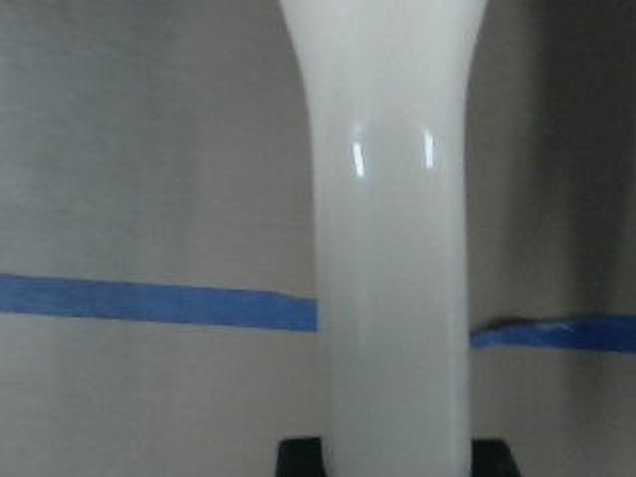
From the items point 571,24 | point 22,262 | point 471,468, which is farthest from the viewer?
point 22,262

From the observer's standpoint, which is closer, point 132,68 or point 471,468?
point 471,468

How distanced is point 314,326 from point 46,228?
0.07 meters

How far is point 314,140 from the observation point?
0.14 m

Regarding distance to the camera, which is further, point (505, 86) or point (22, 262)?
point (22, 262)

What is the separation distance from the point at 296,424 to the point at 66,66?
105 millimetres

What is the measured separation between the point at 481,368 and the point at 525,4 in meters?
0.09

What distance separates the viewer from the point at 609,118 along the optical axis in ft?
0.67

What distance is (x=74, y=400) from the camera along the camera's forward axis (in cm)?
23.9

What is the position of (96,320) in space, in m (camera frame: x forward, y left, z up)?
(0.230, 0.054, -0.020)

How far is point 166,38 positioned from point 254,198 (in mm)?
42

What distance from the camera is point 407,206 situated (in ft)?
0.43

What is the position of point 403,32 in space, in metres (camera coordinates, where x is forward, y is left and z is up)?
(0.127, -0.012, 0.029)

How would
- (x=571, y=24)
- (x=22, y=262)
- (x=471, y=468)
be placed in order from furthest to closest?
(x=22, y=262), (x=571, y=24), (x=471, y=468)

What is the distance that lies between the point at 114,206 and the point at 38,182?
18 millimetres

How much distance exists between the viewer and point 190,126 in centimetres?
21.1

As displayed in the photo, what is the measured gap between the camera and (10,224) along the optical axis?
0.728ft

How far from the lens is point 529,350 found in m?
0.23

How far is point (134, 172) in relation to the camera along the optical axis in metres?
0.22

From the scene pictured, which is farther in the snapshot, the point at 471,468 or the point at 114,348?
the point at 114,348

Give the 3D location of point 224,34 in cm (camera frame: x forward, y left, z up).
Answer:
(20.3, 2.1, 4.5)

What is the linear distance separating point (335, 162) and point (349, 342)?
0.084ft

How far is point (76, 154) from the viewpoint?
21.5cm
